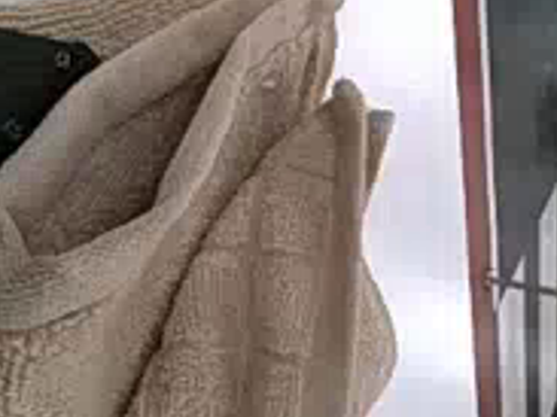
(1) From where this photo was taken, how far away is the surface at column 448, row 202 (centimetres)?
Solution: 50.9 cm
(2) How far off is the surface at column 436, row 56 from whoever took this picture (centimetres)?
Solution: 44.2 cm
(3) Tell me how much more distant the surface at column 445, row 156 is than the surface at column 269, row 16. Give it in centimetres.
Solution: 27.9 cm
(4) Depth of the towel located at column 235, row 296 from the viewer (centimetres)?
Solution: 20.2 cm
